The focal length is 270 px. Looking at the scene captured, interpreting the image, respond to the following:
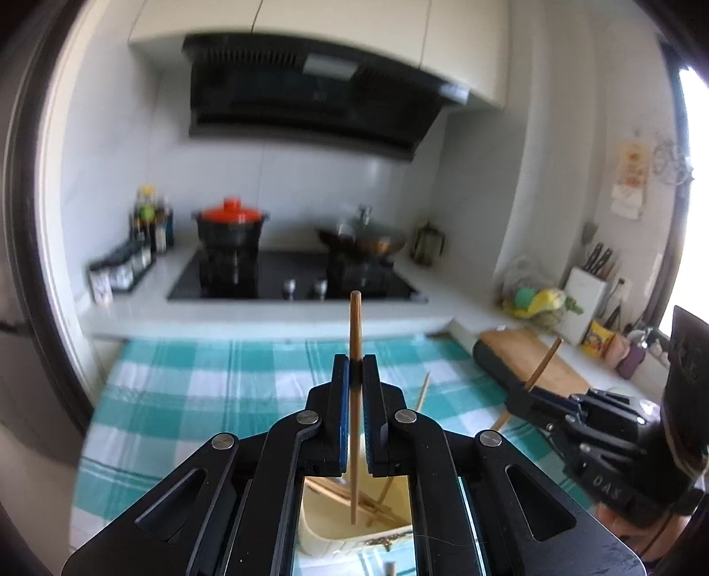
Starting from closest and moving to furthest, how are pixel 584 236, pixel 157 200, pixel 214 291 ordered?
pixel 214 291, pixel 584 236, pixel 157 200

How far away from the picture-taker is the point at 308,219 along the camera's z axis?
108.5cm

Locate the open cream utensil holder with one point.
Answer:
(324, 532)

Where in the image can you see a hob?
(284, 275)

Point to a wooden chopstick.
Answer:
[355, 328]

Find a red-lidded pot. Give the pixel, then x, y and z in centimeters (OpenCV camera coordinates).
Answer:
(231, 222), at (-33.1, -19.5, 68.0)

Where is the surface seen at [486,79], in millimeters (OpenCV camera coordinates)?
(472, -751, 651)

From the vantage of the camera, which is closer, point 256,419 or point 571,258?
point 256,419

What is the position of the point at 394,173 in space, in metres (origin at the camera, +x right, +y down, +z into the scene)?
(0.185, -0.523, 1.109)

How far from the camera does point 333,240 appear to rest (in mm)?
806

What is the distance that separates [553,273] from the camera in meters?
0.785

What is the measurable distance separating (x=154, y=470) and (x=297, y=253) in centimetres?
87.7

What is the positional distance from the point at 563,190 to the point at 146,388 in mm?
1316

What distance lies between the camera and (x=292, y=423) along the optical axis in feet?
0.250

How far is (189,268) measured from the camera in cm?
75.0

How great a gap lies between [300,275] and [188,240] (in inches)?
20.83

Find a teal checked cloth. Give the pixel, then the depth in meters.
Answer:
(186, 399), 0.403 meters

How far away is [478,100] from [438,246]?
64.7 cm

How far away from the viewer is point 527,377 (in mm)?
500

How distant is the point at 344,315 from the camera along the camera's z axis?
2.212ft

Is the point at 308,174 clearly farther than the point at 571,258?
Yes

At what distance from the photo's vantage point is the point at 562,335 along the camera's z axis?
74.6cm
